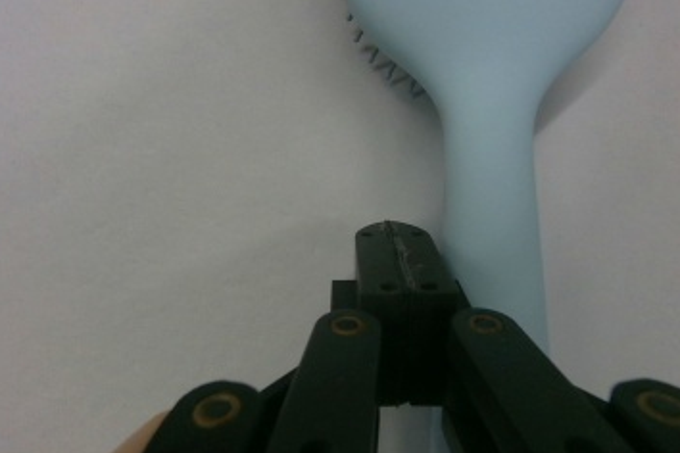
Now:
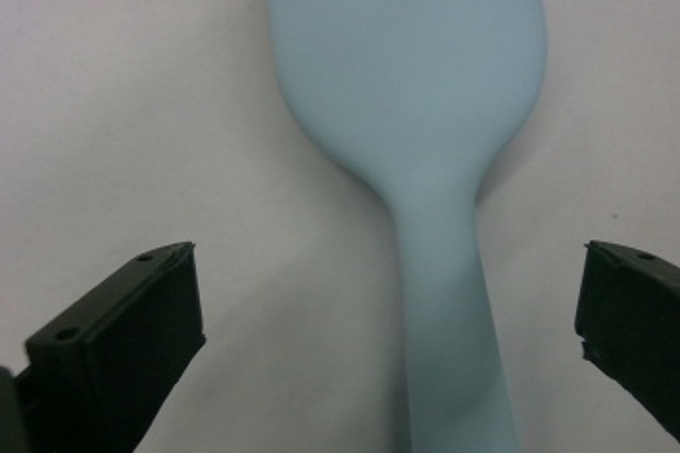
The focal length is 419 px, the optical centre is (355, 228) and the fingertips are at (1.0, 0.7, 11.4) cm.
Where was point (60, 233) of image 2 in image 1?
[91, 170]
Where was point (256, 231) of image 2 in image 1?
[302, 161]
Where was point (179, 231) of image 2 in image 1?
[220, 163]
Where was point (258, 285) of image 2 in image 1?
[306, 218]
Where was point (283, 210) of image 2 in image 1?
[331, 138]
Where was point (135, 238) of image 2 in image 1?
[172, 173]
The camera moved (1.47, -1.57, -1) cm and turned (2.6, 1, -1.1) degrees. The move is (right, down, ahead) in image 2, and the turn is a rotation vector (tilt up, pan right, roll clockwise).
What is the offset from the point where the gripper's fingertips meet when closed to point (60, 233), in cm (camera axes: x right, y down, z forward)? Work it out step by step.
Same point in image 1: (91, 170)
Lens distortion: small
With the camera's turn undone = (91, 170) rotated by (-2.6, -1, 1.1) degrees = (83, 184)
Parallax in y = 184 − 233 = -49 px
Pixels from centre = 184 − 228 = -44 px
Depth = (focal length × move down − pixels from centre × move ahead) / parallax = (419 × (-1.57) − (-44) × (-1)) / (-49) = (-657.83 − 44) / (-49) = -701.83 / (-49) = 14.3 cm
Right of the camera = (x − centre x) × depth / focal length = (60 − 355) × 14.3 / 419 = -10.1 cm
Down from the camera = (y − centre y) × depth / focal length = (233 − 228) × 14.3 / 419 = 0.2 cm
From the fingertips = (right, down, depth) − fingertips = (-10.1, 0.2, 14.3) − (1.0, 0.7, 11.4) = (-11.1, -0.5, 2.9) cm
Between the fingers? no
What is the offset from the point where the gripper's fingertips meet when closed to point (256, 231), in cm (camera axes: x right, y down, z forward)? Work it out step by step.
Same point in image 1: (302, 161)
Lens distortion: small
With the camera's turn undone = (302, 161) rotated by (-2.6, -1, 1.1) degrees = (296, 179)
Parallax in y = 179 − 231 = -52 px
Pixels from centre = 179 − 228 = -49 px
Depth = (focal length × move down − pixels from centre × move ahead) / parallax = (419 × (-1.57) − (-49) × (-1)) / (-52) = (-657.83 − 49) / (-52) = -706.83 / (-52) = 13.6 cm
Right of the camera = (x − centre x) × depth / focal length = (256 − 355) × 13.6 / 419 = -3.2 cm
Down from the camera = (y − centre y) × depth / focal length = (231 − 228) × 13.6 / 419 = 0.1 cm
From the fingertips = (right, down, depth) − fingertips = (-3.2, 0.1, 13.6) − (1.0, 0.7, 11.4) = (-4.2, -0.6, 2.2) cm
Between the fingers? no
